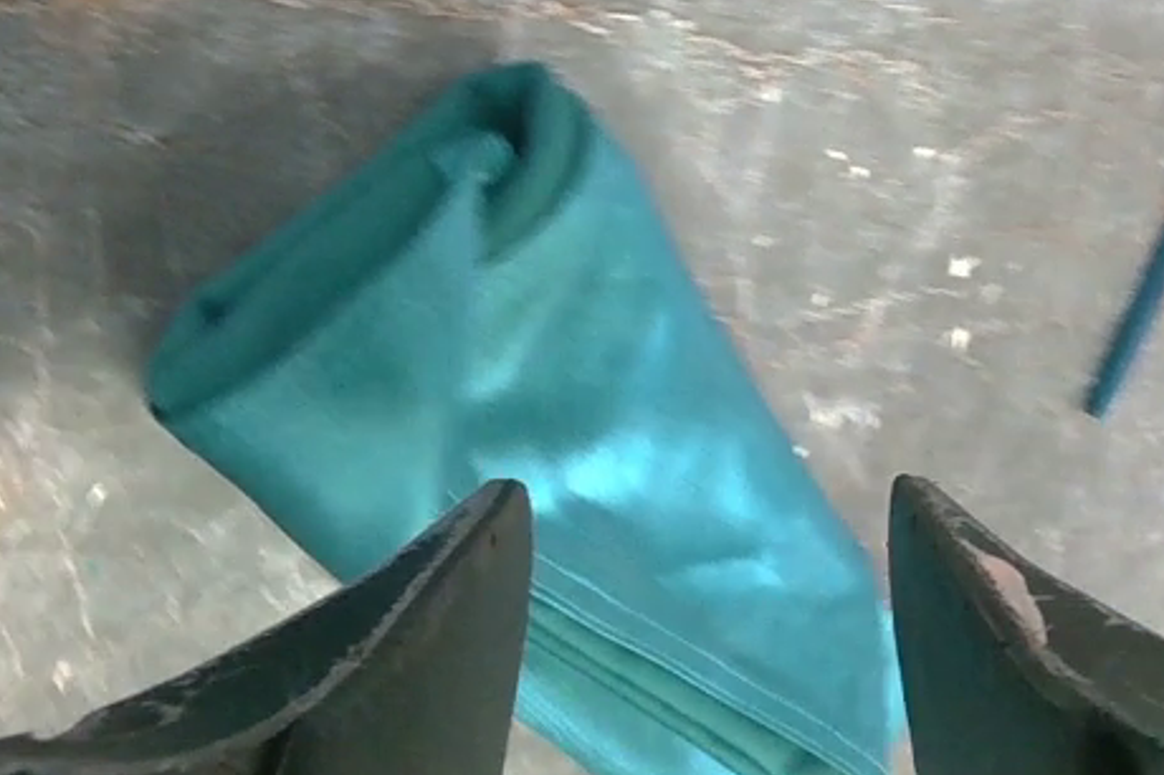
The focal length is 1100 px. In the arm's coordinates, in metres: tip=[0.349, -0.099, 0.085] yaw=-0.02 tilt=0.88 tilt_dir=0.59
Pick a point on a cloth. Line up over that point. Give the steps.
Cloth: pixel (459, 338)
Spot straight below the gripper: (479, 378)
Gap right in the image: about -0.009 m
Gap up in the image: about 0.013 m
Image right, in the arm's axes = (cos(yaw), sin(yaw)) = (cos(-0.02), sin(-0.02)) = (1.000, -0.020)
Image up, in the arm's axes = (-sin(yaw), cos(yaw)) = (0.020, 1.000)
Move = gap right * image right + gap up * image up = -0.009 * (1.000, -0.020) + 0.013 * (0.020, 1.000) = (-0.009, 0.013) m
Goal = tip + move = (0.349, -0.099) + (-0.009, 0.013) = (0.340, -0.086) m
Distance to move = sqrt((-0.009)^2 + 0.013^2) = 0.016 m
Lined up before the move (within 0.02 m)? 0.016 < 0.02, so yes
